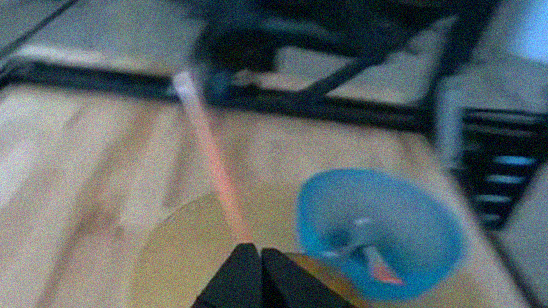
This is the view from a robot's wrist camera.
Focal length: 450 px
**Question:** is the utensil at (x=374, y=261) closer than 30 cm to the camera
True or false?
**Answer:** false

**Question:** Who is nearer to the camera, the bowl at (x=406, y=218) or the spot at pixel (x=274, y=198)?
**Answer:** the bowl at (x=406, y=218)

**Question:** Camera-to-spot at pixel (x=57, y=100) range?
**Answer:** 70.7 cm

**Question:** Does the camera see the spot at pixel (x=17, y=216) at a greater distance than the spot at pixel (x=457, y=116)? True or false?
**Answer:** false

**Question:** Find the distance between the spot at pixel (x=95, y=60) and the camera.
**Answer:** 82.9 cm

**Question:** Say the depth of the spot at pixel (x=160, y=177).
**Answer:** 57.7 cm

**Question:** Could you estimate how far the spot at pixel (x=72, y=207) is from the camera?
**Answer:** 49.6 cm

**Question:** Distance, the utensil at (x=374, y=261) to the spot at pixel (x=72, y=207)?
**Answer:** 34.7 cm

